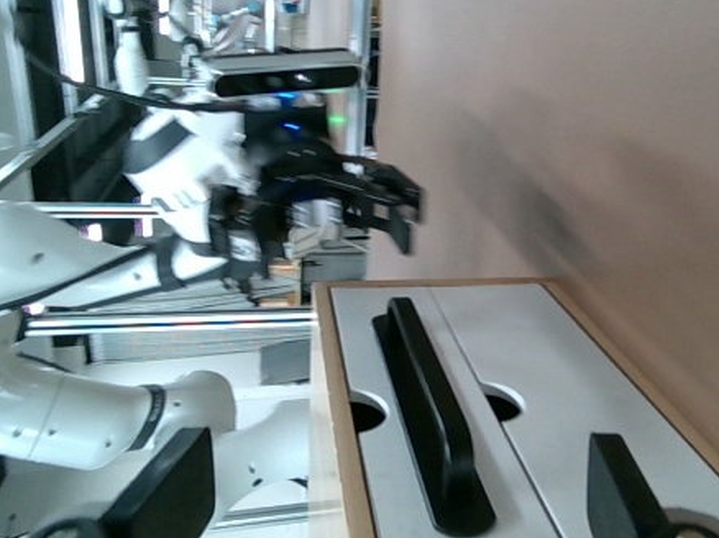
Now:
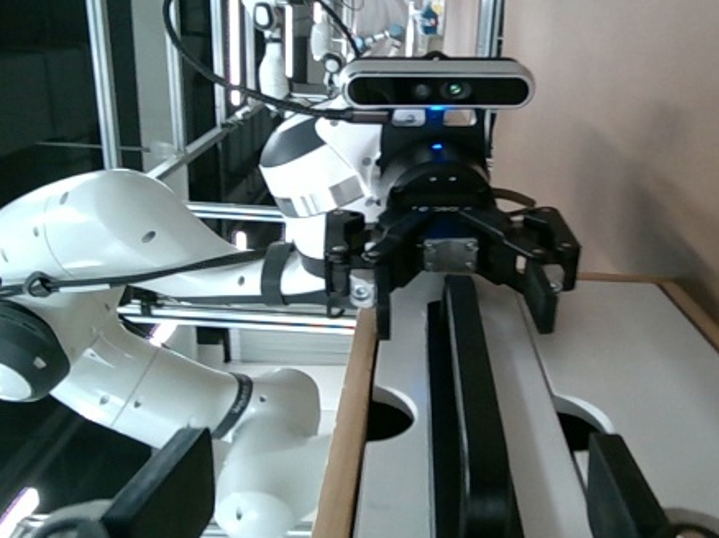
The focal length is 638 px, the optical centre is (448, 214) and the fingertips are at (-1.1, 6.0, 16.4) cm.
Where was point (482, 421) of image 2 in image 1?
[449, 410]
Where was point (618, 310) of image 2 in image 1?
[513, 309]
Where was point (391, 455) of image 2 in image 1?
[378, 440]
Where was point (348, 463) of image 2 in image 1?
[351, 449]
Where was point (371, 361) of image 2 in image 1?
[342, 371]
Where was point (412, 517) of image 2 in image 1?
[405, 479]
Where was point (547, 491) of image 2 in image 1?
[487, 449]
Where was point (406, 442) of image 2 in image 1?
[385, 429]
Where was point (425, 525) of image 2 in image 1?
[415, 483]
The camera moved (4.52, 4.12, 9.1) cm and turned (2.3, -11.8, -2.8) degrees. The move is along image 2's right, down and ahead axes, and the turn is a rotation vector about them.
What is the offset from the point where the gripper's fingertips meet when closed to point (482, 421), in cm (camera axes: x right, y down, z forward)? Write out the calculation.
In image 1: (449, 410)
Lens distortion: small
Without the rotation = (449, 410) rotated by (-2.3, 11.8, 2.8) degrees = (573, 446)
Parallax in x = 573 − 482 = 91 px
Pixels from centre = 573 − 448 = 125 px
Depth = (focal length × move right − pixels from centre × move ahead) / parallax = (638 × 4.52 − 125 × 9.1) / 91 = (2883.76 − 1137.5) / 91 = 1746.26 / 91 = 19.2 cm
Right of the camera = (x − centre x) × depth / focal length = (482 − 448) × 19.2 / 638 = 1.0 cm
Down from the camera = (y − centre y) × depth / focal length = (421 − 214) × 19.2 / 638 = 6.2 cm
Offset = (right, down, depth) − fingertips = (1.0, 6.2, 19.2) − (-1.1, 6.0, 16.4) = (2.1, 0.2, 2.8) cm
Between the fingers? no
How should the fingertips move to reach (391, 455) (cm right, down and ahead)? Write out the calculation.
In image 1: (378, 440)
Lens distortion: small
Without the rotation = (378, 440) rotated by (-2.3, 11.8, 2.8) degrees = (498, 468)
Parallax in x = 498 − 391 = 107 px
Pixels from centre = 498 − 448 = 50 px
Depth = (focal length × move right − pixels from centre × move ahead) / parallax = (638 × 4.52 − 50 × 9.1) / 107 = (2883.76 − 455) / 107 = 2428.76 / 107 = 22.7 cm
Right of the camera = (x − centre x) × depth / focal length = (391 − 448) × 22.7 / 638 = -2.0 cm
Down from the camera = (y − centre y) × depth / focal length = (455 − 214) × 22.7 / 638 = 8.6 cm
Offset = (right, down, depth) − fingertips = (-2.0, 8.6, 22.7) − (-1.1, 6.0, 16.4) = (-0.9, 2.6, 6.3) cm
Between the fingers? no
